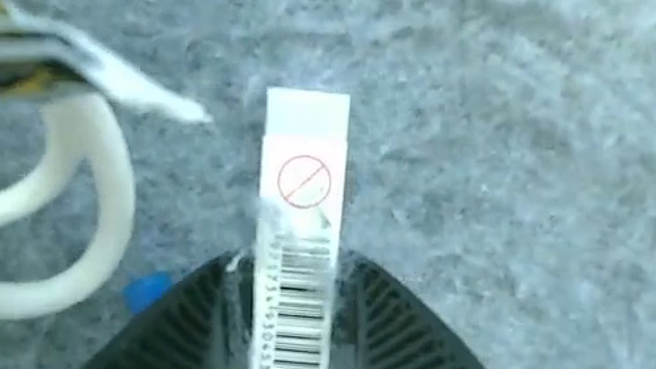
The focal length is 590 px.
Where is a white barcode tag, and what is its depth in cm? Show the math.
Pixel: (306, 128)
Edges: (256, 246), (337, 252)
Span in the image = √((337 − 256)² + (252 − 246)²) = 81 px
Actual span ≈ 1.6 cm
Distance from the camera = focal length × actual span ÷ span in the image = 590 × 1.6 ÷ 81 = 11.7 cm
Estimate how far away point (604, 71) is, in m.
0.117
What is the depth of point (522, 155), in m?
0.119
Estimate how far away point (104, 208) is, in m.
0.123
